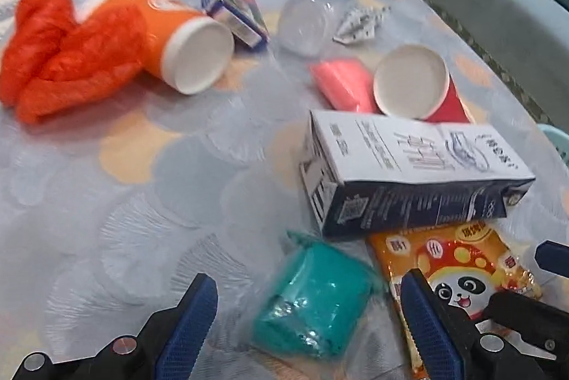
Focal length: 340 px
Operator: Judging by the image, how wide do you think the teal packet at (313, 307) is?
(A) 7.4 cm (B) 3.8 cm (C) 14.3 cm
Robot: B
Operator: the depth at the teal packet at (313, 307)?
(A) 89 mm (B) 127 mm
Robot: B
